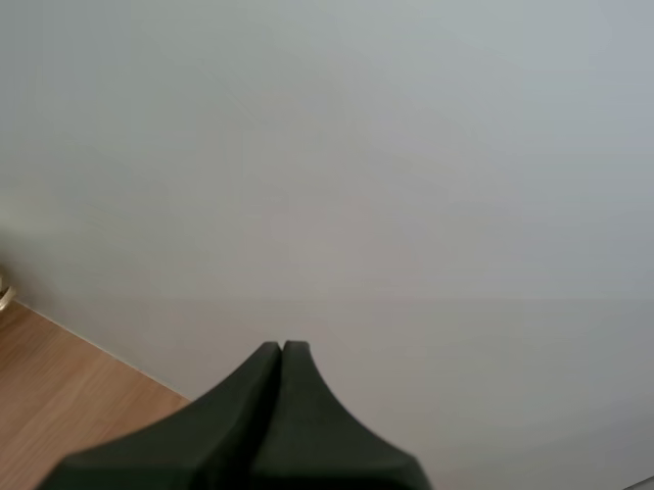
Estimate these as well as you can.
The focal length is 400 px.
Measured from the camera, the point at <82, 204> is 454 mm away.
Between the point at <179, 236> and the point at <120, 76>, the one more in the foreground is the point at <120, 76>.
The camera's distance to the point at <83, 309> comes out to 565 mm.
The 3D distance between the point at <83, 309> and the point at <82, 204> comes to 191 mm.
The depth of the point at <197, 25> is 307 mm.
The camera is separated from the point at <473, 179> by 318 mm.
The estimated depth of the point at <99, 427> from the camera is 523 mm.
